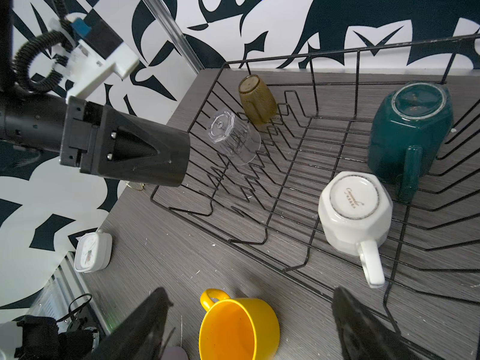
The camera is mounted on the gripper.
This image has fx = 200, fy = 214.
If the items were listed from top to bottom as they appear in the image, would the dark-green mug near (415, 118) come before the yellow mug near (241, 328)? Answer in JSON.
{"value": "yes"}

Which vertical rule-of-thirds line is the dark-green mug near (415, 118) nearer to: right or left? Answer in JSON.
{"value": "right"}

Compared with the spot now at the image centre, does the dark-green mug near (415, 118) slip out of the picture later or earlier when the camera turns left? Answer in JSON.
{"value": "earlier"}

